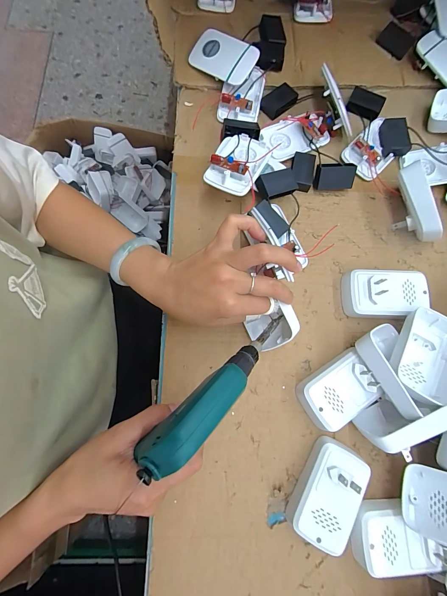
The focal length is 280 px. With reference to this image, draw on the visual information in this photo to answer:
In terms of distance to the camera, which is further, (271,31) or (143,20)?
(143,20)

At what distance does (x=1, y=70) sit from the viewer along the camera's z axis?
1309 millimetres

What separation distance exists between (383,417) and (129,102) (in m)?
1.591

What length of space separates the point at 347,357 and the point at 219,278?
7.06 inches

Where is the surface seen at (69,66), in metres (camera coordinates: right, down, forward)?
(-0.725, -1.090, 1.337)

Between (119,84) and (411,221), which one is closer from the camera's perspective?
(411,221)

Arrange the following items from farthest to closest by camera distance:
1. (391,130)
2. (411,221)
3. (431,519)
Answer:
(391,130)
(411,221)
(431,519)

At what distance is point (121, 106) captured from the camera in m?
1.325

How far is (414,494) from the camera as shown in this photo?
285 millimetres

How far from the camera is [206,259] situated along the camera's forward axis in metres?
0.264

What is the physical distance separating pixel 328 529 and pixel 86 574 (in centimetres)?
85.2

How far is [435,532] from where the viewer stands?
262 millimetres

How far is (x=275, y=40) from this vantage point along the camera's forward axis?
1.378ft

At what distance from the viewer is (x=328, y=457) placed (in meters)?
0.290

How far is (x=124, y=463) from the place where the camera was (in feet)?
0.762

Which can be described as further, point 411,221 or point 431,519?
point 411,221

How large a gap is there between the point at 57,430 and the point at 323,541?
0.905 feet

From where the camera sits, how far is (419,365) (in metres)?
0.307

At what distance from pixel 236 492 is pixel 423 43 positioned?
659mm

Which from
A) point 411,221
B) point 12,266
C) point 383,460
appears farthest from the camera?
point 411,221

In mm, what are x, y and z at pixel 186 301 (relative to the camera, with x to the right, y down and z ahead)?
(-34, 3, 267)

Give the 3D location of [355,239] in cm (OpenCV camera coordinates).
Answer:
(17.5, -7.7, 37.6)

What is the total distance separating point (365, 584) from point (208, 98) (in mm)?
615
